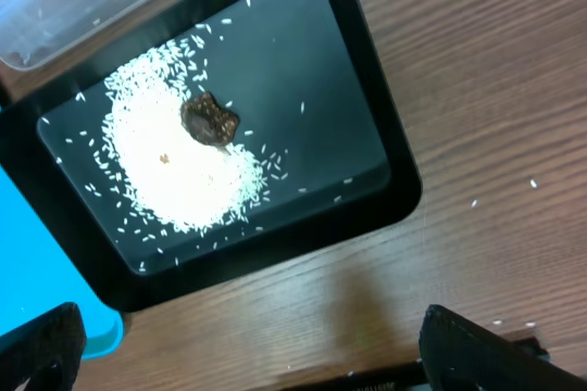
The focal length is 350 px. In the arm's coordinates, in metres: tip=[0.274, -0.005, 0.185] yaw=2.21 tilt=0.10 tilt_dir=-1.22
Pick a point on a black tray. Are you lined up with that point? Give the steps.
Black tray: at (283, 65)
Going straight down, the gripper lands at: (276, 143)
Gap right in the picture ≈ 0.002 m
Gap up in the picture ≈ 0.057 m
Picture right, in the arm's axes = (cos(yaw), sin(yaw)) = (cos(2.21), sin(2.21)) = (-0.597, 0.803)
Picture up, in the arm's axes = (-sin(yaw), cos(yaw)) = (-0.803, -0.597)
Move = gap right · picture right + gap up · picture up = 0.002 · (-0.597, 0.803) + 0.057 · (-0.803, -0.597) = (-0.047, -0.032) m
Goal = tip + move = (0.274, -0.005) + (-0.047, -0.032) = (0.227, -0.037) m
Length of the move = √((-0.047)² + (-0.032)²) = 0.057 m
Lined up (within 0.02 m)? 0.057 ≥ 0.02, so no
